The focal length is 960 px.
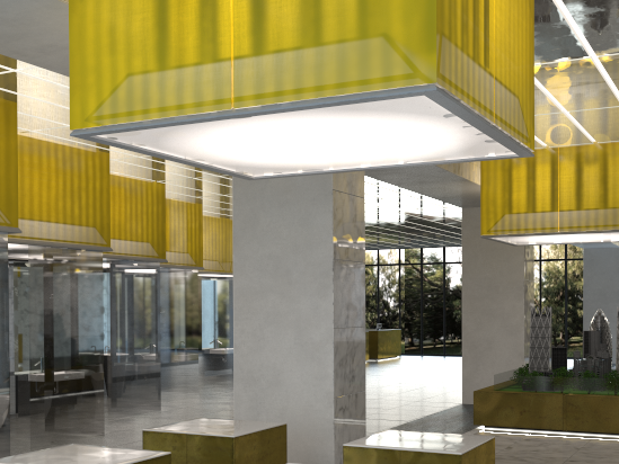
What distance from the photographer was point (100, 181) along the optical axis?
19.5 m

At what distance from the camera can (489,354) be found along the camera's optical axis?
27.1 meters

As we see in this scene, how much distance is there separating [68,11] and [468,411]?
740 inches

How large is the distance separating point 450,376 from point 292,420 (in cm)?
2432

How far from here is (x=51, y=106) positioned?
15.1 meters

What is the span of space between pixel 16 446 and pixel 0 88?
7.36 meters

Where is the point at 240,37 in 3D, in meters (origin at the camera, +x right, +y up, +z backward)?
(-0.53, 1.46, -7.43)

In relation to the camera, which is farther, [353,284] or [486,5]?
[353,284]

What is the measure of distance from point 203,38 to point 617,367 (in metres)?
17.6

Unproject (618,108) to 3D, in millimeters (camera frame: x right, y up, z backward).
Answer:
(4943, 1957, -17148)

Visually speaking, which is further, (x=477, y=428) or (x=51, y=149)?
(x=477, y=428)

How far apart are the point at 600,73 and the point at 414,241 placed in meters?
34.9

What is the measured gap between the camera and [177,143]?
869cm

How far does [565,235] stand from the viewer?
21.6 metres

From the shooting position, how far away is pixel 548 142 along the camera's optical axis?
2034cm

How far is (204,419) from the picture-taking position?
1282cm

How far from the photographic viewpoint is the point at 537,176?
69.2ft

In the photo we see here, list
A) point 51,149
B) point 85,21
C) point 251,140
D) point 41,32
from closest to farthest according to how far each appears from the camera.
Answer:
point 85,21, point 251,140, point 41,32, point 51,149

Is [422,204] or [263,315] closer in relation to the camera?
[263,315]

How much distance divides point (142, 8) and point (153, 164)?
14.0 m

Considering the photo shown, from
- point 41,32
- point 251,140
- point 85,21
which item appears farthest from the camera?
point 41,32

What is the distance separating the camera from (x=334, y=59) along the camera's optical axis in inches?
281

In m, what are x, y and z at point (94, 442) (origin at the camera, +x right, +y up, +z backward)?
(-4.24, -4.15, -18.43)
